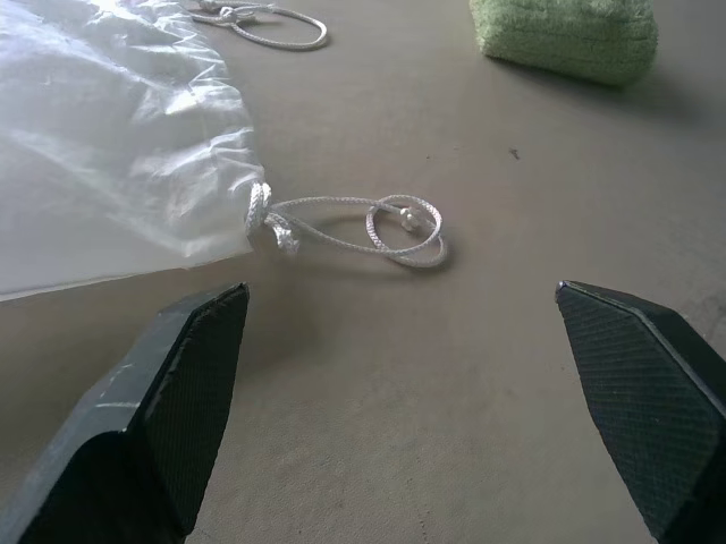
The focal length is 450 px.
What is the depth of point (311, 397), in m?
0.129
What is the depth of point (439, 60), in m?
0.284
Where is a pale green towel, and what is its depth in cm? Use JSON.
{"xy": [598, 40], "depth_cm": 29.7}
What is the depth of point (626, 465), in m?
0.077
